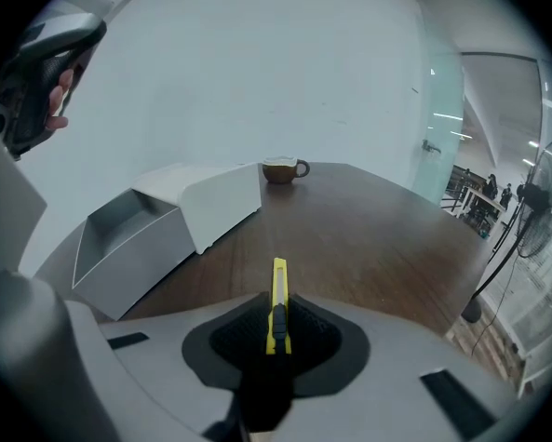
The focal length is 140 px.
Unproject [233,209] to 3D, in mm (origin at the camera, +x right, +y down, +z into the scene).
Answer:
(-66, -17, 212)

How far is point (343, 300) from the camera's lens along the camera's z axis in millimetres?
126

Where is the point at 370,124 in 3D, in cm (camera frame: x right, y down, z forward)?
(60.4, -62.6, 70.3)

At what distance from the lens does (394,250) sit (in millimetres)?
179

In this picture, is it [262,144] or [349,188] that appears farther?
[262,144]

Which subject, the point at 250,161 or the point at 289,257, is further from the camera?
the point at 250,161

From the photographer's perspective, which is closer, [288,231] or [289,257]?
[289,257]

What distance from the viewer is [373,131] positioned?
2.404 ft

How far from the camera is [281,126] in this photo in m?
0.664

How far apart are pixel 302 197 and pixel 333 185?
153mm

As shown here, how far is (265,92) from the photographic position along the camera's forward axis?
55.9 cm

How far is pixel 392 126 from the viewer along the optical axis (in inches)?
28.21

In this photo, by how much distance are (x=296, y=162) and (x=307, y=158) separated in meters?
0.449

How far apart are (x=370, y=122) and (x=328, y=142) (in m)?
0.345

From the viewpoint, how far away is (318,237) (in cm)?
21.0

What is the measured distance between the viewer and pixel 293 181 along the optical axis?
1.430 feet

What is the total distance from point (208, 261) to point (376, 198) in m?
0.421

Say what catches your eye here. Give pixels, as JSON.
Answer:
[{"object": "open grey box", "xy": [127, 239]}, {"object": "yellow utility knife", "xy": [279, 304]}]
